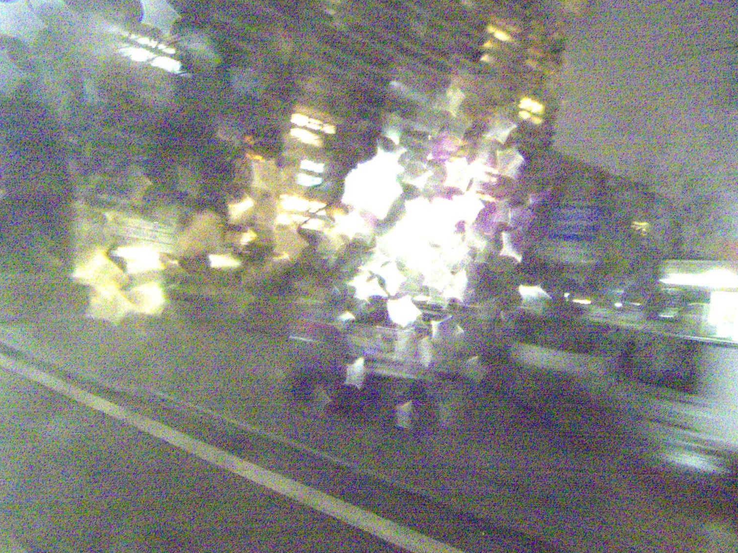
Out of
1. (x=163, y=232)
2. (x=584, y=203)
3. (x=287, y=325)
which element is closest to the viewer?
(x=584, y=203)

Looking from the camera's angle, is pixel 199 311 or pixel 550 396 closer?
pixel 550 396

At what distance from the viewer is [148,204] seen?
2754 centimetres

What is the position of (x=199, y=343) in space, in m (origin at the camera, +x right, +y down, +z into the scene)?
(-3.19, 1.21, 9.23)

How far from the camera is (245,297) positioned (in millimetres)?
21719

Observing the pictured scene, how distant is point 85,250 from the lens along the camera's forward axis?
546 inches

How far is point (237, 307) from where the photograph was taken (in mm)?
16831

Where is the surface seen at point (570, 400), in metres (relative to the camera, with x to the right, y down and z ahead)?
(3.27, 1.94, 7.68)

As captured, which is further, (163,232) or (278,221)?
(278,221)

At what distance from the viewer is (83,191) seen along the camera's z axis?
45.3 feet

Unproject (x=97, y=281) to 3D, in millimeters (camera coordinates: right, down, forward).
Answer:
(-7574, 140, 13927)

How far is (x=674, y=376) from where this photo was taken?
12065mm

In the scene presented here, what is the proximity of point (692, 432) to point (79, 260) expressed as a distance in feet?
48.4

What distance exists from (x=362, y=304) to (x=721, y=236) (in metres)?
45.0

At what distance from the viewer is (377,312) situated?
18.7 feet

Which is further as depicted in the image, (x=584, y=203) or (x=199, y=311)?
(x=199, y=311)

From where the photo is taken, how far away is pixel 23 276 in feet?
36.6

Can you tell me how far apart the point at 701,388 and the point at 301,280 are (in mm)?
19592

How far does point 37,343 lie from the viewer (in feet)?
24.6

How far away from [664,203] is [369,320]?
283 inches

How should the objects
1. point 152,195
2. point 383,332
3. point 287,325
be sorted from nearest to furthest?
1. point 383,332
2. point 287,325
3. point 152,195

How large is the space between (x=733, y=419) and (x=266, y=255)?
27.9m

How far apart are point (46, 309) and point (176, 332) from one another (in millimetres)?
2857
